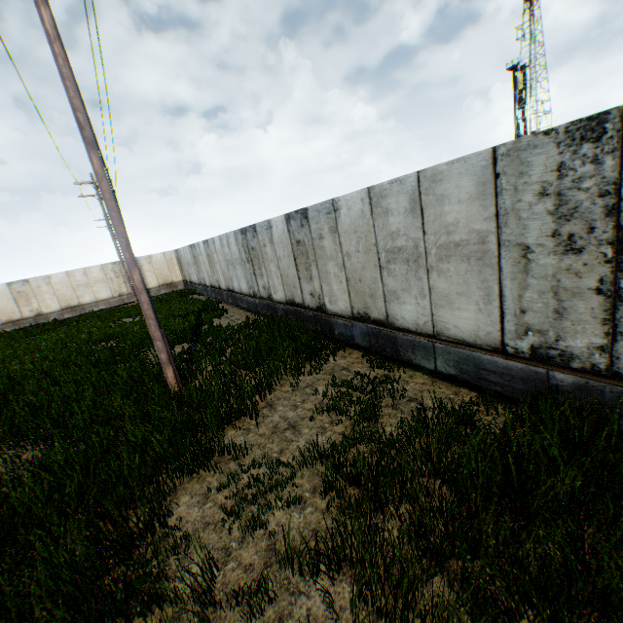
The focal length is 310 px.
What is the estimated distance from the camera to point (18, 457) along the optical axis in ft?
20.3

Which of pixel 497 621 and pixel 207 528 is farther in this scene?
pixel 207 528

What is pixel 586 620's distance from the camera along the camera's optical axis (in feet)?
7.23

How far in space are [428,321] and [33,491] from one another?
6.93 metres

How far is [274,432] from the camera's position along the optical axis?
214 inches

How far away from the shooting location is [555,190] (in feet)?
11.9

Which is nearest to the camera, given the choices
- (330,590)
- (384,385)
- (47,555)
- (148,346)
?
(330,590)

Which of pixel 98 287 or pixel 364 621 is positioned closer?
pixel 364 621

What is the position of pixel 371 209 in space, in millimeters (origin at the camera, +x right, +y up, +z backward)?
(1193, 2027, -6207)

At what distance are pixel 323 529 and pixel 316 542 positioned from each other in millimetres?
512

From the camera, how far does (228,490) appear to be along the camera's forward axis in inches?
172

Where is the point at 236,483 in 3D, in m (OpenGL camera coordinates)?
(-1.05, -2.40, -4.35)

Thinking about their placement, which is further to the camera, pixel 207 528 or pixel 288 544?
pixel 207 528

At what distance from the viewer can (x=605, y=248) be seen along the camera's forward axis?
3.42 metres

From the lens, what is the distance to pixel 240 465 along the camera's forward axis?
4.74 meters

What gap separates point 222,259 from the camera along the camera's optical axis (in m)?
16.1

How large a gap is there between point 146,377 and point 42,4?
7.52 m

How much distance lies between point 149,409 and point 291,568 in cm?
453

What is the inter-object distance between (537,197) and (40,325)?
97.3 feet

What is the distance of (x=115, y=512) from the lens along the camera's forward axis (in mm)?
4047

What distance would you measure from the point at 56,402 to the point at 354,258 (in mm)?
7911

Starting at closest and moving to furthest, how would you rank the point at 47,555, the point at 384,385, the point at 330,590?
the point at 330,590
the point at 47,555
the point at 384,385

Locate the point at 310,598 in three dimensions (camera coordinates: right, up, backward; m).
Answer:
(-0.01, -2.67, -2.90)
